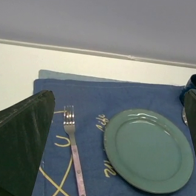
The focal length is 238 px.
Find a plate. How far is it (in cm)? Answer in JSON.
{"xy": [149, 150], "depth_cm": 54.7}
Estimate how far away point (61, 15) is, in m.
0.702
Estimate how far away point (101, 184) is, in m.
0.453
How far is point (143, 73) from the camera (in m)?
0.795
